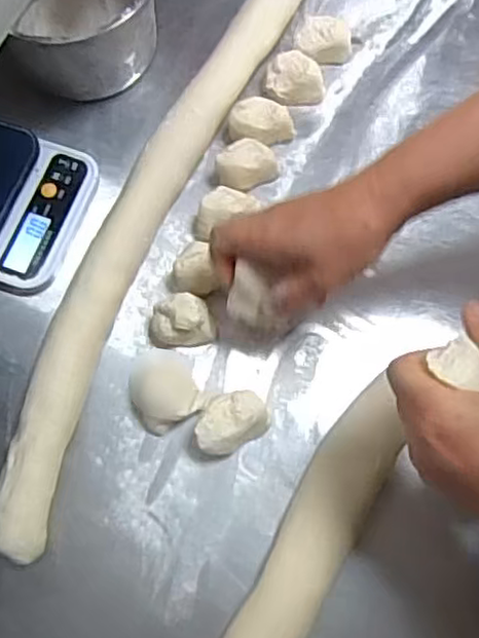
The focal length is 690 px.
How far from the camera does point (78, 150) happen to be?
601mm

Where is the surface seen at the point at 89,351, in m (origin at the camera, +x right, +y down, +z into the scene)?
(-0.115, 0.022, 0.537)

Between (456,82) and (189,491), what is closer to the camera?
(189,491)

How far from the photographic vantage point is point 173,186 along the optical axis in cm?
58.3

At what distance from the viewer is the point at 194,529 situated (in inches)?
20.85

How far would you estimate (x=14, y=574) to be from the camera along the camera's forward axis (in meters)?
0.523

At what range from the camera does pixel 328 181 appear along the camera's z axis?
0.611m

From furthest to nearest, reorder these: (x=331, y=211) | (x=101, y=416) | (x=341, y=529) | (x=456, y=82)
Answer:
(x=456, y=82) → (x=101, y=416) → (x=341, y=529) → (x=331, y=211)

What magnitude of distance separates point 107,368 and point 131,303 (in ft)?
0.185

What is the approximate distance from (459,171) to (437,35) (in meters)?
0.307

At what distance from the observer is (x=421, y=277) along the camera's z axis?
58.1cm

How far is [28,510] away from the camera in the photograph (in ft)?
1.677

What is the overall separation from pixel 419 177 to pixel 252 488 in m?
0.262

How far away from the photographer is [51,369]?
0.528 metres

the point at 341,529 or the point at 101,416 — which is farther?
the point at 101,416

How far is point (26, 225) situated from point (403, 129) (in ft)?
1.155

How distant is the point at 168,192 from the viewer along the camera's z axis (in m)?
0.581

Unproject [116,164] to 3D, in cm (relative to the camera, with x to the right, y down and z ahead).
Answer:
(-11.1, -14.0, 60.2)

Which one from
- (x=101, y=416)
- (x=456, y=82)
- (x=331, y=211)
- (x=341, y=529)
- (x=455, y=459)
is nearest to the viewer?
(x=455, y=459)

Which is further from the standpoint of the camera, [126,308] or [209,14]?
[209,14]

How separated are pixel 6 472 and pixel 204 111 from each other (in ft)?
1.101

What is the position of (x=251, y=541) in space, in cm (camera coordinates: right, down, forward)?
(0.7, 15.5, 52.6)

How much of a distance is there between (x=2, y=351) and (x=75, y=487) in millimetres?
124
